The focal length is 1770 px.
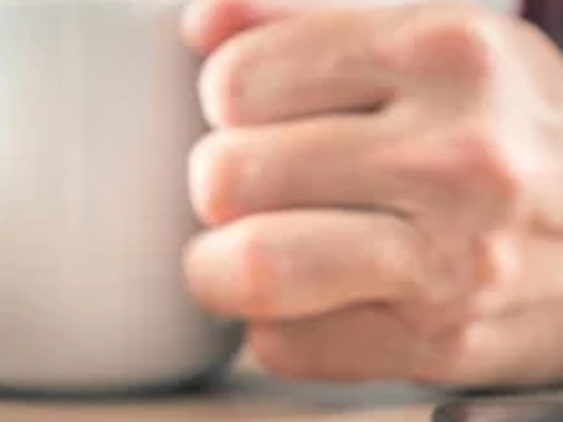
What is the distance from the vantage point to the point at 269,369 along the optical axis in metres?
0.53

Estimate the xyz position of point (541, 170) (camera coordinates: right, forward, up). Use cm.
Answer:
(8, 54, 1)

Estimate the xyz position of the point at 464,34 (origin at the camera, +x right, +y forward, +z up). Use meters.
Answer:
(0.05, 0.53, 0.05)

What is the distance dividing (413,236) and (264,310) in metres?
0.05

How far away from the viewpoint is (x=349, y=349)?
0.52 meters

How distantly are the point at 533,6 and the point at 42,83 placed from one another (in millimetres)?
453

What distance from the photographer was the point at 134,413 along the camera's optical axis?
494 millimetres

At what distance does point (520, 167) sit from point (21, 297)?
0.15m

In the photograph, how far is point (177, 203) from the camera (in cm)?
51

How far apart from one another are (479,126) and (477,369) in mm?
72

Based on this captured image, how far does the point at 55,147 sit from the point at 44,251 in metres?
0.03

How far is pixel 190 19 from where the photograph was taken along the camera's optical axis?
1.64ft

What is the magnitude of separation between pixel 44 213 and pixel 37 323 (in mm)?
32

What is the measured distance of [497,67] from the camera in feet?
1.76

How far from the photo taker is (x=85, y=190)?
0.50 m

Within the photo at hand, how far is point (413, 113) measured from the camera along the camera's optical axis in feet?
1.72

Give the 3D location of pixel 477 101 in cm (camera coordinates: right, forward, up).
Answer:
(6, 53, 3)

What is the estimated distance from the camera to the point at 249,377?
0.57 meters
